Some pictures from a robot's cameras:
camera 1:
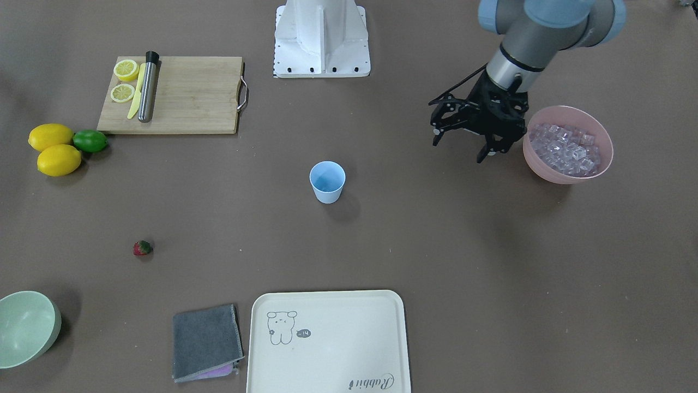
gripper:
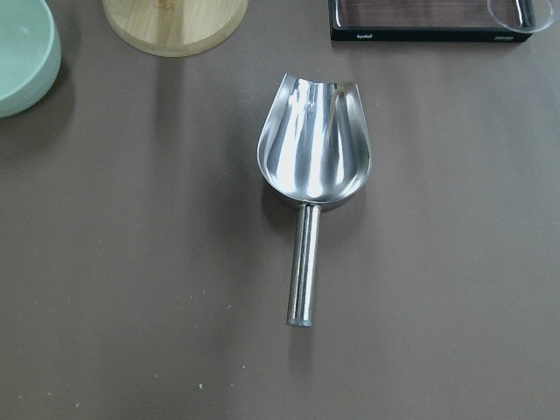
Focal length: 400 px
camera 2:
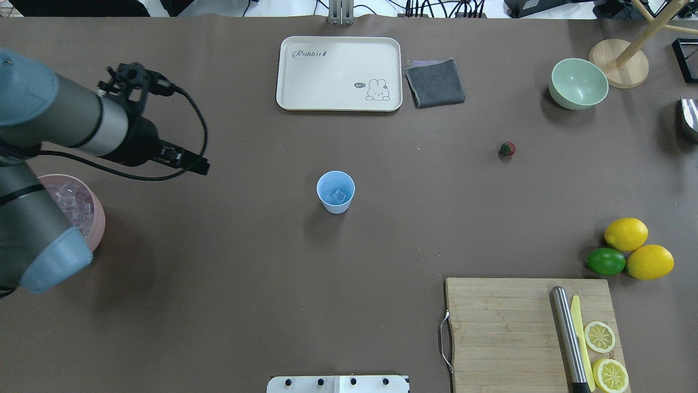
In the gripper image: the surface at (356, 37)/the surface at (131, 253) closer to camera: The surface at (131, 253).
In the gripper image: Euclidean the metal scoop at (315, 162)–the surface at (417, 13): 0.20 m.
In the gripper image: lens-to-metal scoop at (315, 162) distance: 0.35 m.
